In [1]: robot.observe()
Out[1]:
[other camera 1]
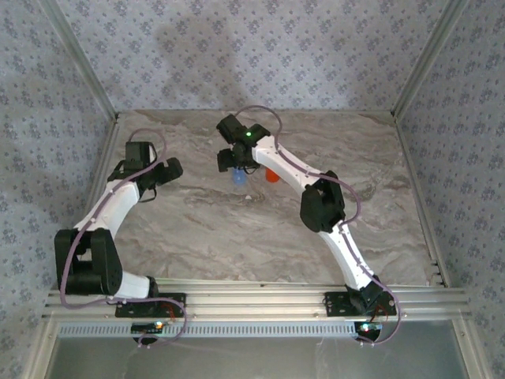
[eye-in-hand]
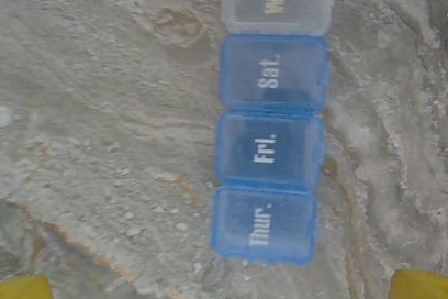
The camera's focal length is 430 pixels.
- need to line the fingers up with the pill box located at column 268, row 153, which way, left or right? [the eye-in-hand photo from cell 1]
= right
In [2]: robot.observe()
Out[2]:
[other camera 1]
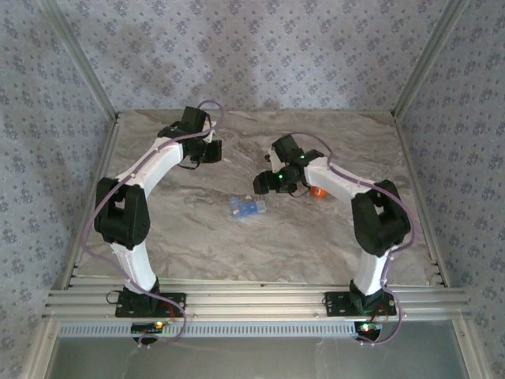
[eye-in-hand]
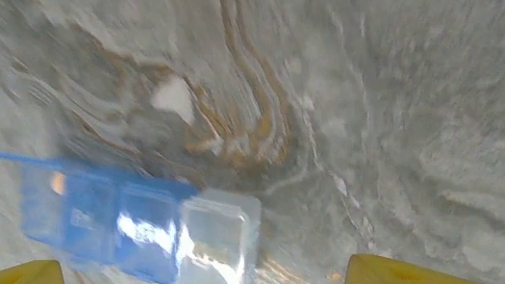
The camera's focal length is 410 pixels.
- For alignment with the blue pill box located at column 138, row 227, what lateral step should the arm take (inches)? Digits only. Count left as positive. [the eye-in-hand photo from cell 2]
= 1.0
